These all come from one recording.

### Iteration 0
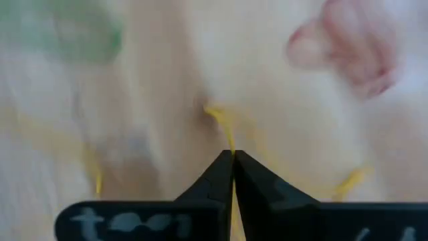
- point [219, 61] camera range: 15 centimetres
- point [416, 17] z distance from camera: 18 centimetres
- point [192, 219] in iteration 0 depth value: 4 centimetres

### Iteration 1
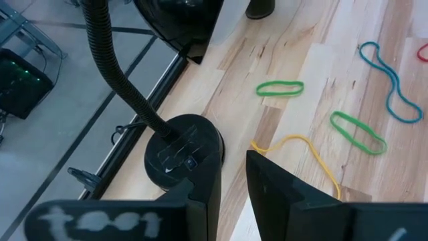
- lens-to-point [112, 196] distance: 35 centimetres
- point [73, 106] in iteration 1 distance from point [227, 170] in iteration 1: 208 centimetres

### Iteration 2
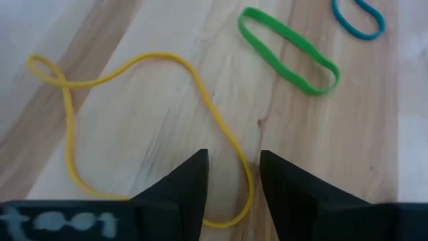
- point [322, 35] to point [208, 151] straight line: 11 centimetres

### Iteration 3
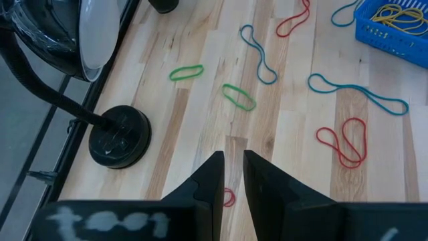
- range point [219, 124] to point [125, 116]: 19 centimetres
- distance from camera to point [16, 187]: 150 centimetres
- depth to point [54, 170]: 43 centimetres
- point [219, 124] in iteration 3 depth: 40 centimetres
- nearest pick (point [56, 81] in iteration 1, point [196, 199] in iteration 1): point [196, 199] in iteration 1
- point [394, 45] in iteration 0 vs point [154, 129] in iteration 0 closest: point [154, 129] in iteration 0
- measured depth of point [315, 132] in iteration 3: 35 centimetres
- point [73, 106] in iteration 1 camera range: 193 centimetres
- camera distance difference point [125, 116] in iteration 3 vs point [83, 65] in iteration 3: 21 centimetres
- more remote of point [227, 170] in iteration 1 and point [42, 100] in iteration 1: point [42, 100] in iteration 1
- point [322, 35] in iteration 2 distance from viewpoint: 14 centimetres
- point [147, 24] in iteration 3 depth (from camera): 54 centimetres
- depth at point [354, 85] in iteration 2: 13 centimetres
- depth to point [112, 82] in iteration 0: 14 centimetres
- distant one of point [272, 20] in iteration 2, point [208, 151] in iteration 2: point [272, 20] in iteration 2
